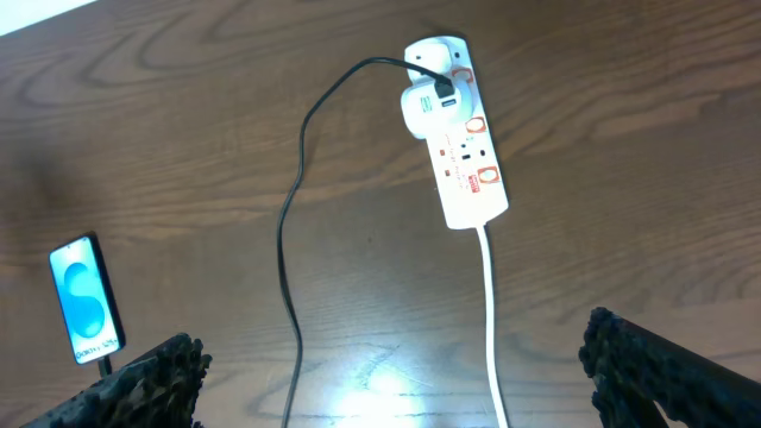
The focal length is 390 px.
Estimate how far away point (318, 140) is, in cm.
45.9
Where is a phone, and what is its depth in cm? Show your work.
Pixel: (77, 266)
Edges: (70, 241), (102, 356)
Size in pixels = √((102 − 70)² + (356 − 241)²) = 119 px
Actual size ≈ 15.8 cm
Depth = focal length × actual size / size in pixels = 390 × 15.8 / 119 = 51.8 cm
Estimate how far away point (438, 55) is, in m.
0.406
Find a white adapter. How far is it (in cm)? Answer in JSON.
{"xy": [445, 120], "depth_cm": 37.5}
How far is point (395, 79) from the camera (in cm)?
44.4
